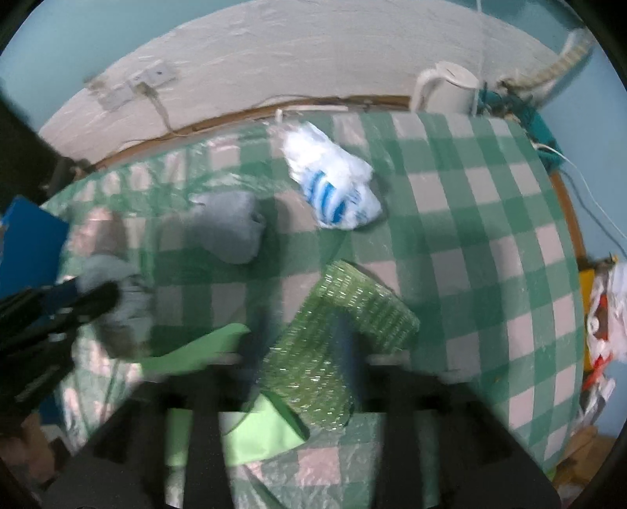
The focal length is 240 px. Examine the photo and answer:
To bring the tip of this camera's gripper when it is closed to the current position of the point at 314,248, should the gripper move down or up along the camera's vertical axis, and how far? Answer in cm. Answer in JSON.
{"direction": "up", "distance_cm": 4.1}

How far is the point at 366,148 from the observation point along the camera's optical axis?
191 millimetres

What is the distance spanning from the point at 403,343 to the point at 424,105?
1.991ft

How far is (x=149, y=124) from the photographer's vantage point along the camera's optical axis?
691 millimetres

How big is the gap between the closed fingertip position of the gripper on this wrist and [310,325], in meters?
0.044

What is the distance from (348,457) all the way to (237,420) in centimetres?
8.8

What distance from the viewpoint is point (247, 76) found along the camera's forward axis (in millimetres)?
576

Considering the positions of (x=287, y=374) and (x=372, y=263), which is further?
(x=372, y=263)

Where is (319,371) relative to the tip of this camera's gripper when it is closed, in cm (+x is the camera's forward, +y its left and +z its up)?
(2.9, -1.1, -4.8)

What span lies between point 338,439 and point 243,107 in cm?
87.5

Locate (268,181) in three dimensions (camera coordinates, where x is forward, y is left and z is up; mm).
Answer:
(201, 30, 62)

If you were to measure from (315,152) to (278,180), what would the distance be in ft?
0.168

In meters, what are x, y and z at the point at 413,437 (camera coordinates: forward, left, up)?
(0.048, -0.031, -0.052)

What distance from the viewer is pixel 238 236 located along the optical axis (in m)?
0.154

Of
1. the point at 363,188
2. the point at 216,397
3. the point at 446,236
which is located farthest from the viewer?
the point at 446,236

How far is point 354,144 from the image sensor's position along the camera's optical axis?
0.192 metres

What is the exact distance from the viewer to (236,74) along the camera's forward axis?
56.2 cm

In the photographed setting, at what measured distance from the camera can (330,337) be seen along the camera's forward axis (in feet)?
0.541

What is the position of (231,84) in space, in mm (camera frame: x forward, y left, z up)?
(598, 222, 528)

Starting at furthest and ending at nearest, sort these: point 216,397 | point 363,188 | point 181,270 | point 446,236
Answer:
point 181,270 → point 446,236 → point 363,188 → point 216,397

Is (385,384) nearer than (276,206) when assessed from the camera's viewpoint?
Yes

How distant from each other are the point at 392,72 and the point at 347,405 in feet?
2.646

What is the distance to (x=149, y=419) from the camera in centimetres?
5.2

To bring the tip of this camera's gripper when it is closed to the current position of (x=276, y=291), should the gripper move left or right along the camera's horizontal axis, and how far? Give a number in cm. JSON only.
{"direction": "left", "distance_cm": 2.1}

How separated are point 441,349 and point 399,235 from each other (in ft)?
0.313

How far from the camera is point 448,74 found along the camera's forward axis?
1.250ft

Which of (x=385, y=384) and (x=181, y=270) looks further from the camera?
(x=181, y=270)
